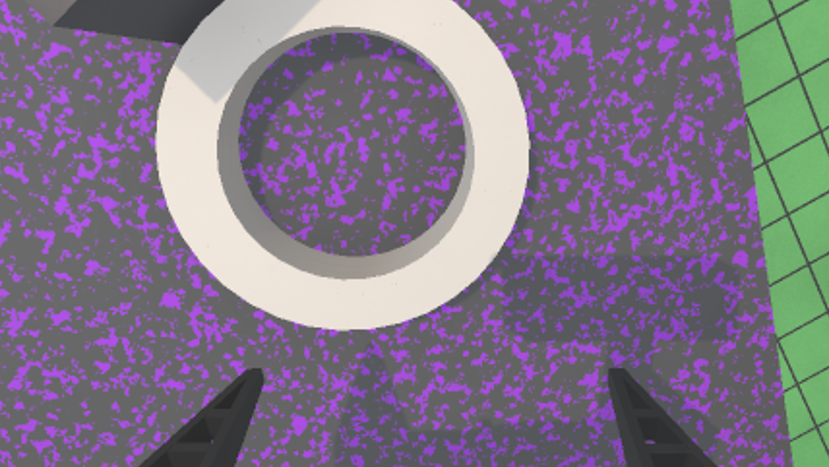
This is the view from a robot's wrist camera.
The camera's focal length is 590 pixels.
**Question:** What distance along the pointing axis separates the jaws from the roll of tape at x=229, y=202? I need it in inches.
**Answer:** approximately 2.1 in

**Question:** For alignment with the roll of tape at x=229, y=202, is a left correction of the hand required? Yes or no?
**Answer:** yes

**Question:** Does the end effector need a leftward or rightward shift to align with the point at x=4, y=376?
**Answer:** left

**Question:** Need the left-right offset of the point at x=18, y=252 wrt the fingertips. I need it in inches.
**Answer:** 5.6 in left

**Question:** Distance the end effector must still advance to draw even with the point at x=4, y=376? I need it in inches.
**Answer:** approximately 1.9 in

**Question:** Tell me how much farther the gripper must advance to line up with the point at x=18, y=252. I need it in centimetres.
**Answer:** approximately 6.2 cm

